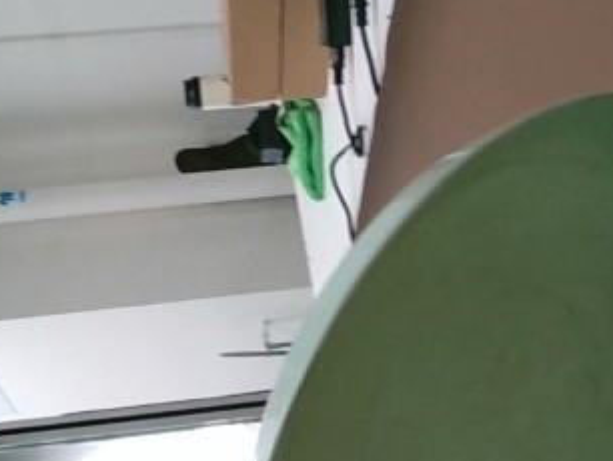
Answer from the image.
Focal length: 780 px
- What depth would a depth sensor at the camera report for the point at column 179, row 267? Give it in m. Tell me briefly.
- Somewhere near 2.81m.
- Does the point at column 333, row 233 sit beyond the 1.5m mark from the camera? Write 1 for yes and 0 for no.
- 0
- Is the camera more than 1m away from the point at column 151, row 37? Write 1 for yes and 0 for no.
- 1
